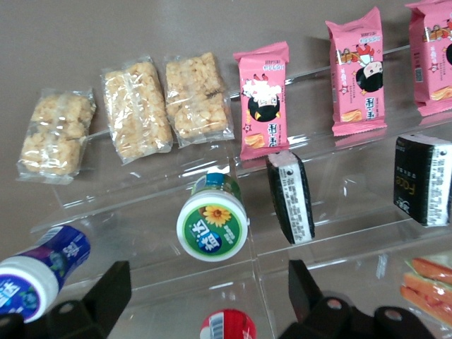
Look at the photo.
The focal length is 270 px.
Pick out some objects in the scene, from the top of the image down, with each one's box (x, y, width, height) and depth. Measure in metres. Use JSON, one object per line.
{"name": "pink snack package", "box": [406, 0, 46, 117], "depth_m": 0.269}
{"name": "pink snack package", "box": [326, 7, 61, 129], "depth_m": 0.275}
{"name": "pink snack package", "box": [234, 42, 56, 118], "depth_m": 0.280}
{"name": "black snack package", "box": [393, 134, 59, 93], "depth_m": 0.229}
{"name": "black snack package", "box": [266, 150, 49, 94], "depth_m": 0.225}
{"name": "green white plastic bottle", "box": [177, 173, 72, 89], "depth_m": 0.205}
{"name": "blue white plastic bottle", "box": [0, 225, 90, 98], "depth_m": 0.215}
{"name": "packaged sandwich", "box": [400, 251, 52, 75], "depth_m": 0.215}

